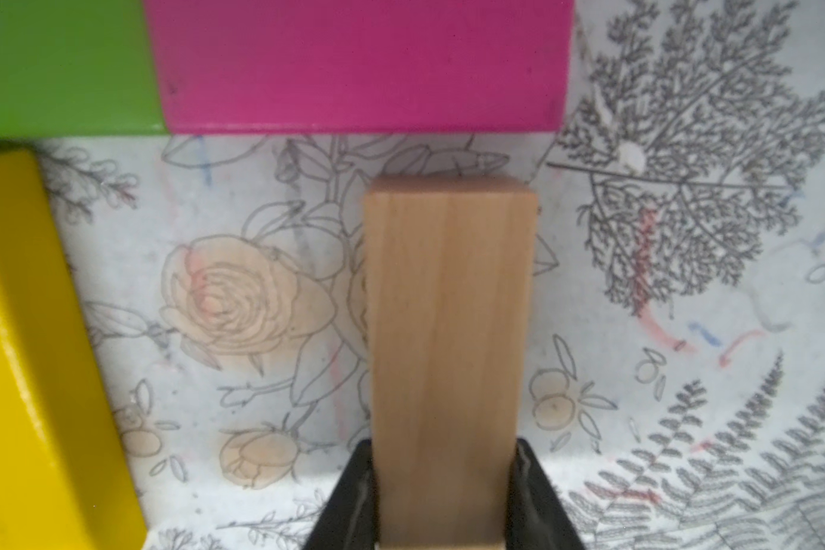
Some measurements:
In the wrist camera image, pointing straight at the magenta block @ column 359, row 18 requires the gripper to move up.
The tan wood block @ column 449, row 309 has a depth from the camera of 74 mm.
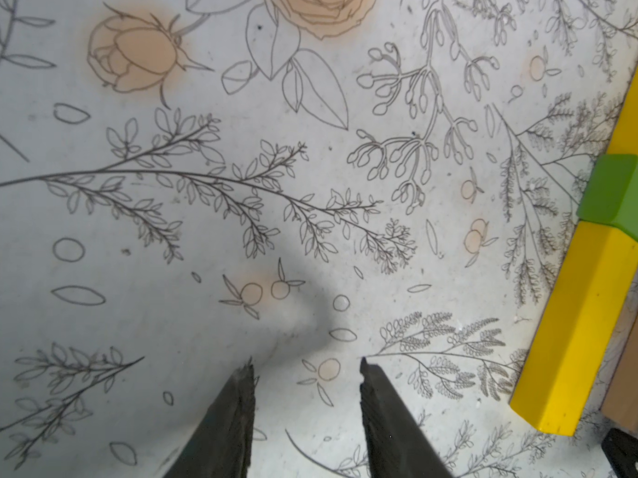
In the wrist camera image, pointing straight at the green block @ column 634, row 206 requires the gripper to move up.
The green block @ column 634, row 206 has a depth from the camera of 136 mm.
